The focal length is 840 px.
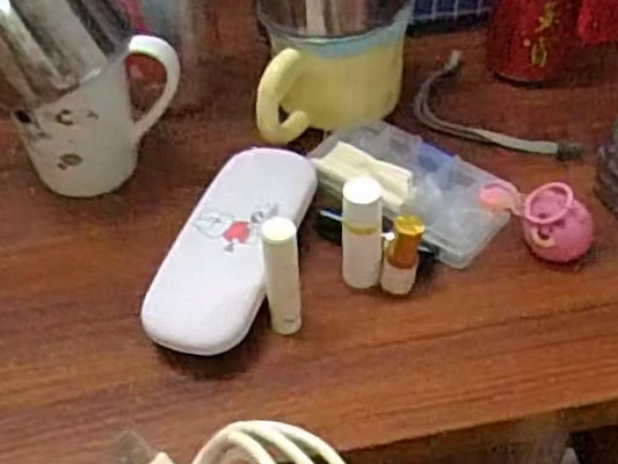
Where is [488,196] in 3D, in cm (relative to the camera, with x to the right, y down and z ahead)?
(10.9, -2.1, 50.2)

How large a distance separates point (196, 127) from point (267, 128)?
83mm

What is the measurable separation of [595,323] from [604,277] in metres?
0.03

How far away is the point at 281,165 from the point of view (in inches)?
20.79

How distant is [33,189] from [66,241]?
60 mm

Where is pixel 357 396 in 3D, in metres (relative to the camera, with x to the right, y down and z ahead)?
(0.026, 0.086, 0.438)

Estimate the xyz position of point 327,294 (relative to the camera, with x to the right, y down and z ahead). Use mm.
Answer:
(11, 36, 491)

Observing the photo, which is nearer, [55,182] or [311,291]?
[311,291]

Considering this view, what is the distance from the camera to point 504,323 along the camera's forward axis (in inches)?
18.40

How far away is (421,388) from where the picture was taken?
44.1 centimetres

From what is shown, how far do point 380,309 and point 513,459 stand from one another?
11.6cm

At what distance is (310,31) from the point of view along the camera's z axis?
543 millimetres

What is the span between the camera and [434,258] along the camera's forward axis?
506 millimetres

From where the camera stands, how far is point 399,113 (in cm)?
60.6

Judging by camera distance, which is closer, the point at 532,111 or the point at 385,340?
the point at 385,340

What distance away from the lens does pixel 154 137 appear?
0.60 m

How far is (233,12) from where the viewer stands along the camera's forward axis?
599 millimetres

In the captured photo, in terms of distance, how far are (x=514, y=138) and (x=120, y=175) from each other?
0.888ft

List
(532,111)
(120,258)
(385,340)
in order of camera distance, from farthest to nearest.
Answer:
(532,111)
(120,258)
(385,340)

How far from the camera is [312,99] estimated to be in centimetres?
56.5

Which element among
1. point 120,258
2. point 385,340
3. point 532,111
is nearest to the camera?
point 385,340

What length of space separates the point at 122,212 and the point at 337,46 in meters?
0.18
